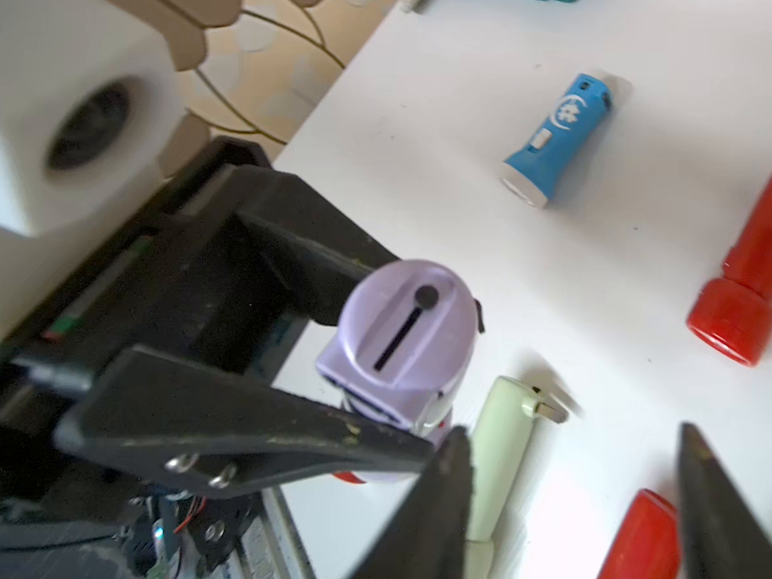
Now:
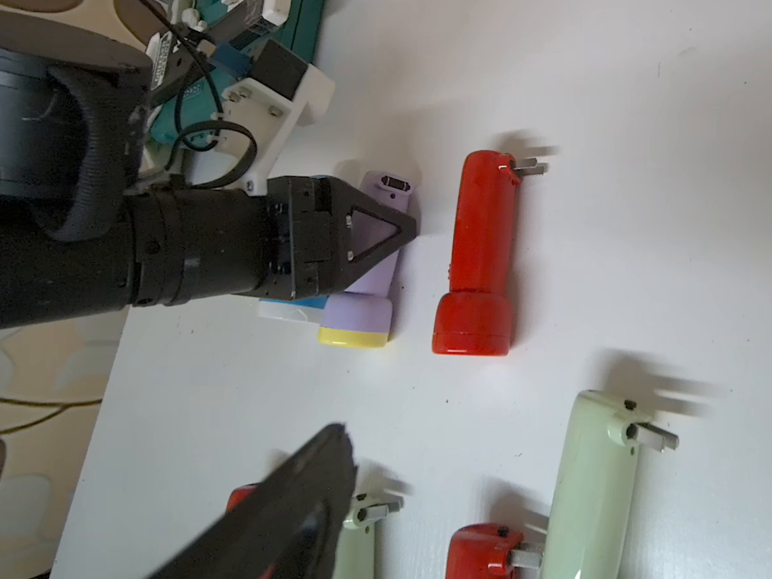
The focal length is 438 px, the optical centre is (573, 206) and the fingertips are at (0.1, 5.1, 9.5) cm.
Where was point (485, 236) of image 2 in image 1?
out of view
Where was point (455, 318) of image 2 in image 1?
[732, 309]
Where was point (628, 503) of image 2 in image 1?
out of view
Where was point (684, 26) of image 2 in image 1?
out of view
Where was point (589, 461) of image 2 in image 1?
out of view
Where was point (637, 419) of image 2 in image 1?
out of view
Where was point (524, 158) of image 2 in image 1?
out of view
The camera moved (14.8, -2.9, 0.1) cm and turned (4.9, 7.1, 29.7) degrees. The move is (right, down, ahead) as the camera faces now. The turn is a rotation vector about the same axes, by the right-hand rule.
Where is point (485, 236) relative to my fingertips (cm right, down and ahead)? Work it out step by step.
Same point in image 1: out of view, so can't triangulate
Depth by eye ≈ 27.3 cm
Right of the camera = (x - centre x) * depth / focal length = (485 - 573) * 27.3 / 438 = -5.5 cm
Down from the camera = (y - centre y) * depth / focal length = (236 - 206) * 27.3 / 438 = 1.9 cm
From the fingertips = (right, down, depth) - fingertips = (-5.5, 1.9, 27.3) - (0.1, 5.1, 9.5) = (-5.6, -3.2, 17.8) cm
If I closed now, would that point be between the fingertips? no
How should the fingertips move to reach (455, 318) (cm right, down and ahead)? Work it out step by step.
Same point in image 1: (732, 309)
Lens distortion: small
Corrected for the turn = (732, 309) rotated by (-4.9, -7.1, -29.7) degrees = (715, 265)
Shift in x = 715 - 455 = 260 px
Pixels from centre = 715 - 573 = 142 px
Depth = (focal length * move right - pixels from centre * move ahead) / shift = (438 * 14.8 - 142 * 0.1) / 260 = (6482.4 - 14.2) / 260 = 6468.2 / 260 = 24.9 cm
Right of the camera ≈ -6.8 cm
Down from the camera ≈ 5.9 cm
From the fingertips = (right, down, depth) - fingertips = (-6.8, 5.9, 24.9) - (0.1, 5.1, 9.5) = (-6.9, 0.8, 15.4) cm
If I closed now, would that point be between the fingertips? no
